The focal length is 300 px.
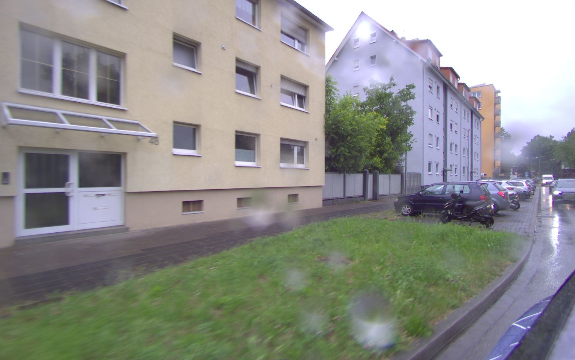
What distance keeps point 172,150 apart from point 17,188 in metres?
3.70

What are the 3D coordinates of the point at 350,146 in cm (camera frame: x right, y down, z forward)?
(360, -158, 1607)

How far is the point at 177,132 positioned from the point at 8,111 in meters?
4.04

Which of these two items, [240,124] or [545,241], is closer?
[545,241]

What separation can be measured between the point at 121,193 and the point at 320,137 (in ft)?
31.8

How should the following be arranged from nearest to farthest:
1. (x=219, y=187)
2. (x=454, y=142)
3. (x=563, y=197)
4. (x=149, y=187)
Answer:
(x=149, y=187) < (x=219, y=187) < (x=563, y=197) < (x=454, y=142)

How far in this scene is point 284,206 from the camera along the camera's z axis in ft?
43.2

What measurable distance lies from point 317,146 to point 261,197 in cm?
442

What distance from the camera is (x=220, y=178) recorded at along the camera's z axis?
10.5 m

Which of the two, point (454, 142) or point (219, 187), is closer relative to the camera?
point (219, 187)

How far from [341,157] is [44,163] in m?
12.5

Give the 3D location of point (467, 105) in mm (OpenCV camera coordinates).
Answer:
(27146, -10160, 44029)

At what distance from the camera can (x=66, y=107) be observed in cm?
708

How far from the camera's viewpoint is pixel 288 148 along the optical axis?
46.0ft

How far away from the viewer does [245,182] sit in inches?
447

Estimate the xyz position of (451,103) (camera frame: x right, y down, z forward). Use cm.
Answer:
(2078, -872, 3680)

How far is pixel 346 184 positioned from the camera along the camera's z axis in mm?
17475

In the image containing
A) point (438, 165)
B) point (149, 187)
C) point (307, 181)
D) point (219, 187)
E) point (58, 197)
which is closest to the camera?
point (58, 197)

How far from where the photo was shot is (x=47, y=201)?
22.9 ft

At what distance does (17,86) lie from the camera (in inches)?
284

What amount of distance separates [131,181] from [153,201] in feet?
3.00

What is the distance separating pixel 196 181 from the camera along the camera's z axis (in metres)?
9.72

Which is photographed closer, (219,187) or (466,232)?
(466,232)
